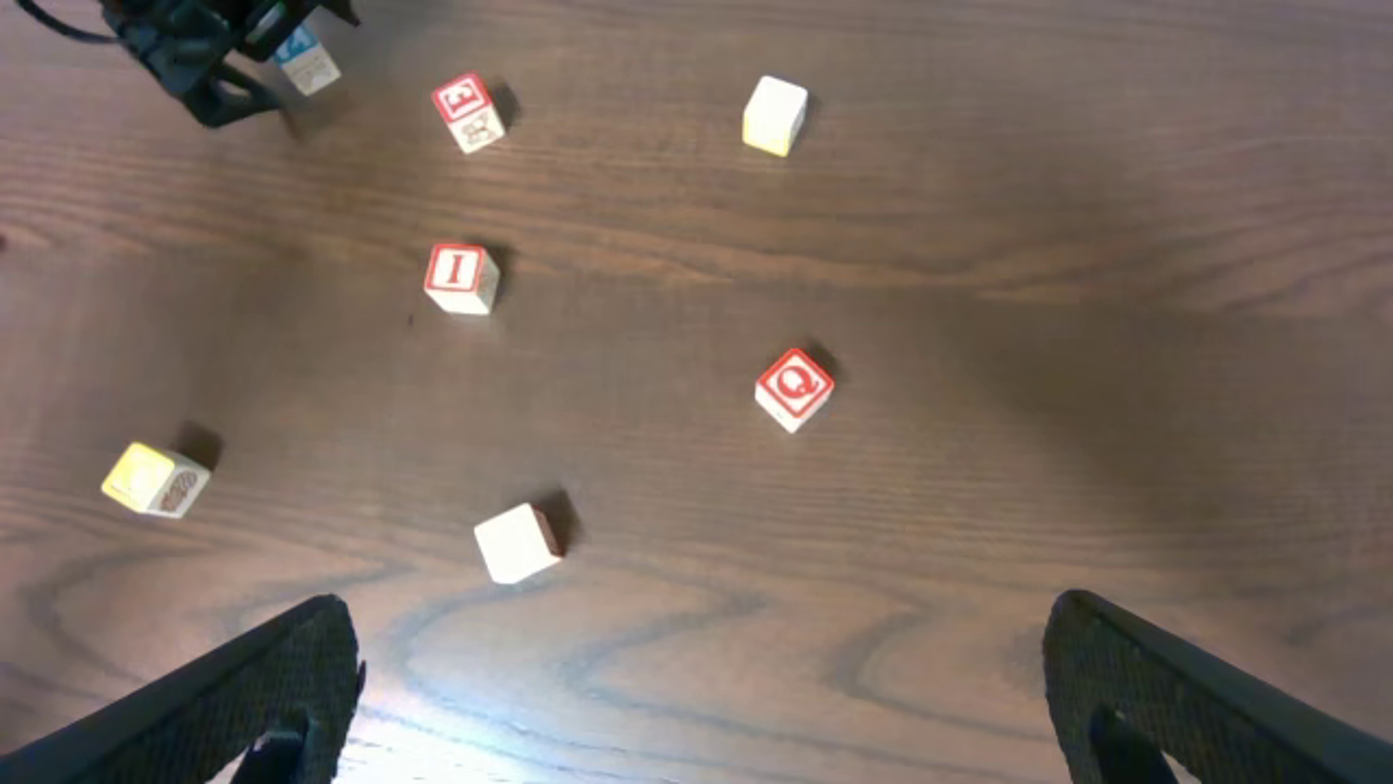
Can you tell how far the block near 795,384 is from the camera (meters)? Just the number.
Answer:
0.373
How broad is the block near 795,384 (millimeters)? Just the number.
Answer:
36
